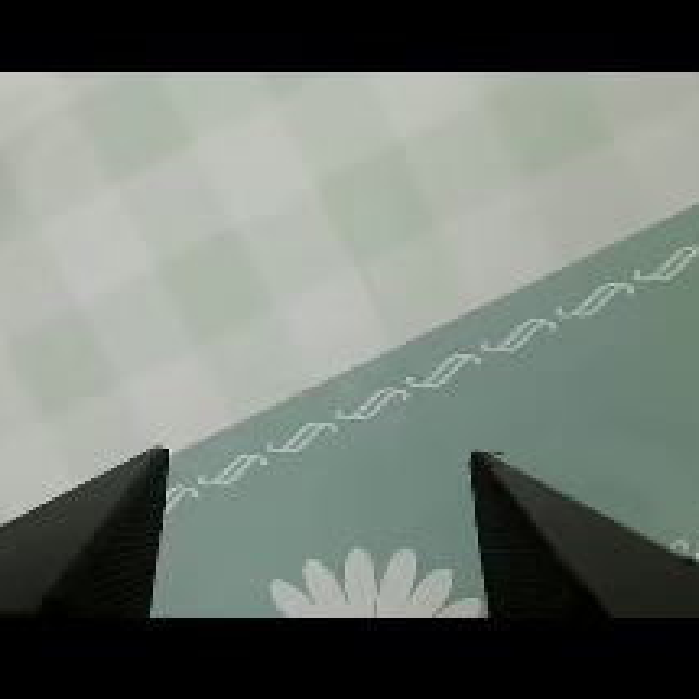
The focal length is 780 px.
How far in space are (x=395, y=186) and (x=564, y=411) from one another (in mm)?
122

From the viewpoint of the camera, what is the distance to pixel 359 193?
33.2 cm

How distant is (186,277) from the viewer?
34.0cm

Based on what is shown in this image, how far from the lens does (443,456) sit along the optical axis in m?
0.348

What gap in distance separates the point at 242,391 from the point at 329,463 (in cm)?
5.1

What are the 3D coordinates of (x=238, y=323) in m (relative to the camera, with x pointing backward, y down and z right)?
(-0.342, -0.011, -0.049)

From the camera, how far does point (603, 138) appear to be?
326 mm

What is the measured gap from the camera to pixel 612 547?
86mm

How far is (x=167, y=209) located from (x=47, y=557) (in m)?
0.272

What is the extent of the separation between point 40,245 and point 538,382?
0.741 ft

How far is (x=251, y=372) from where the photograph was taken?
0.345 metres

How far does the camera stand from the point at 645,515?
0.348 metres

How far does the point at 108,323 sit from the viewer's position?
13.55 inches

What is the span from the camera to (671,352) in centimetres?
33.8

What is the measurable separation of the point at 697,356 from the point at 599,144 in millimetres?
99

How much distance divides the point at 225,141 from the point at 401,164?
0.075 meters

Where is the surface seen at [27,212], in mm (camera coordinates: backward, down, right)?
(-339, -60, -141)

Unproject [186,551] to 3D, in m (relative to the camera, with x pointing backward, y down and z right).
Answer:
(-0.359, 0.093, -0.075)
